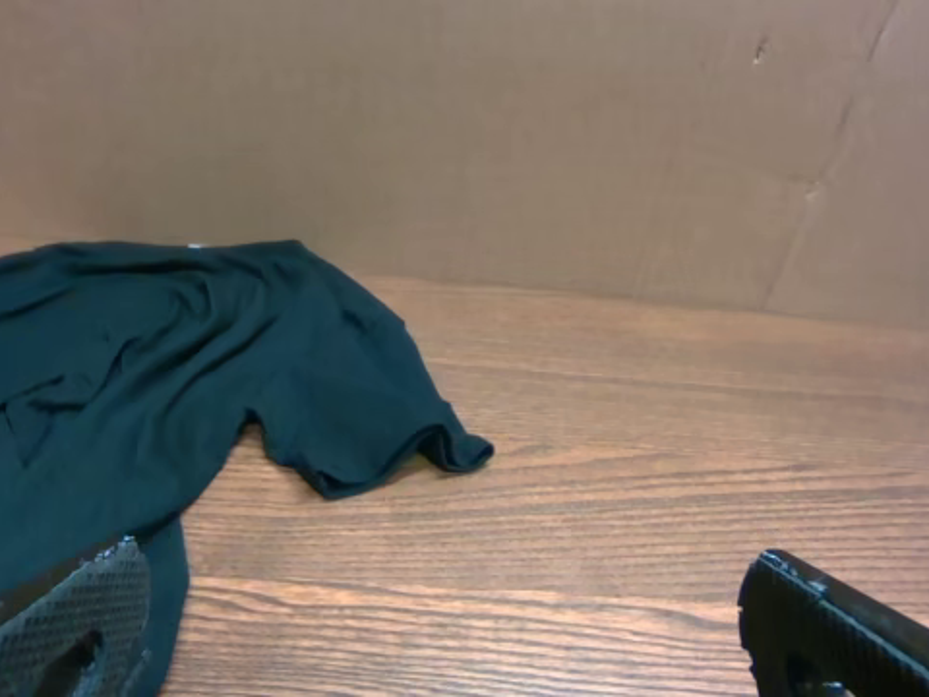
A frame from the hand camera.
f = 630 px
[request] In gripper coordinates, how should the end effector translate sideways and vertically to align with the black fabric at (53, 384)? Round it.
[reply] 24cm left, 11cm down.
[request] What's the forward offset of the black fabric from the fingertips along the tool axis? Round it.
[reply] Approx. 25cm.
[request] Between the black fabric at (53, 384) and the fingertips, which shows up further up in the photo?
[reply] The black fabric at (53, 384).
